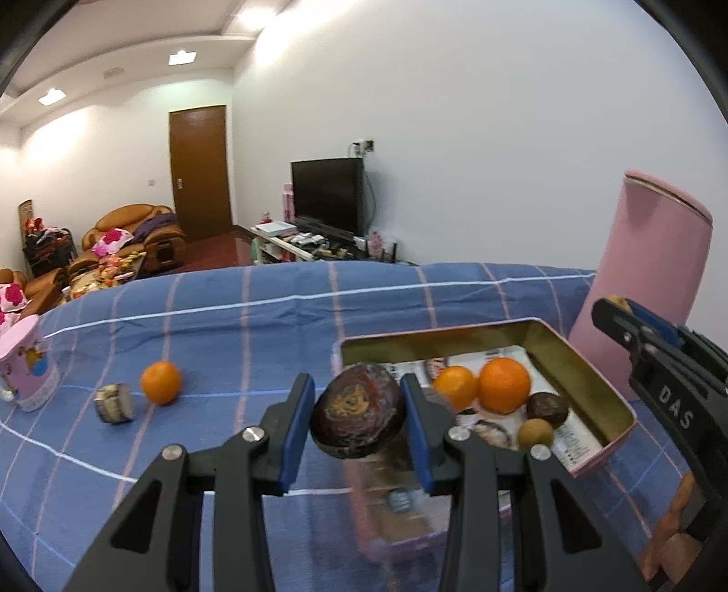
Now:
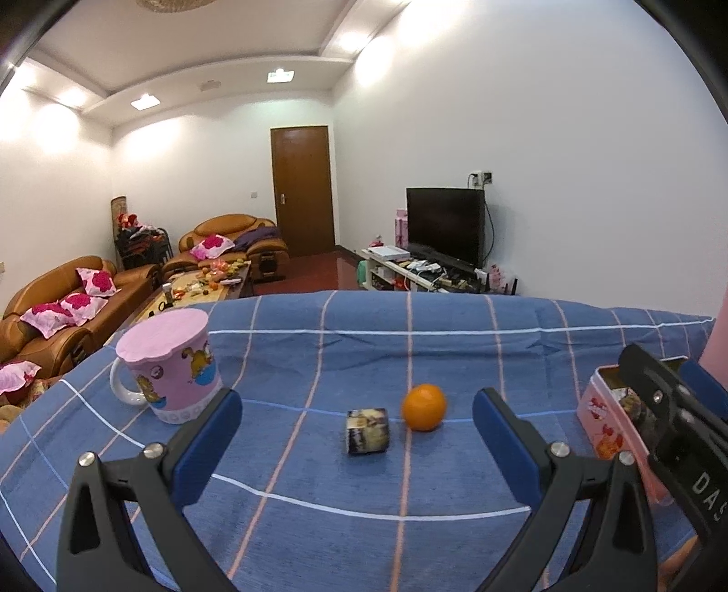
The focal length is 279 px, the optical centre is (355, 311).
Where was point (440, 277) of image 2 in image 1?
[320, 248]
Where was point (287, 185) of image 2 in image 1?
[184, 169]
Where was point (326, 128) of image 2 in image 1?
[224, 107]
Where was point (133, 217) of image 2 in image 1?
[39, 221]
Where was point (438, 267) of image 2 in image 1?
[321, 238]
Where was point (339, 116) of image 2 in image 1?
[238, 94]
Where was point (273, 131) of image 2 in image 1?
[172, 114]
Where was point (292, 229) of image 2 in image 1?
[190, 214]
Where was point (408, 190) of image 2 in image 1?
[293, 164]
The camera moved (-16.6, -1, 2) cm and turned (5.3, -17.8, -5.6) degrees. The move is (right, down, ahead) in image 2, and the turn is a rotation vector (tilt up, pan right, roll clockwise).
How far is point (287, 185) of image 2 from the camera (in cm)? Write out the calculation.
In image 1: (184, 169)
Lens distortion: too large to triangulate
Depth by eye ≈ 387.1 cm
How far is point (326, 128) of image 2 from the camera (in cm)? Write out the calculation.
In image 1: (224, 107)
Lens distortion: too large to triangulate
Depth by eye ≈ 372.3 cm
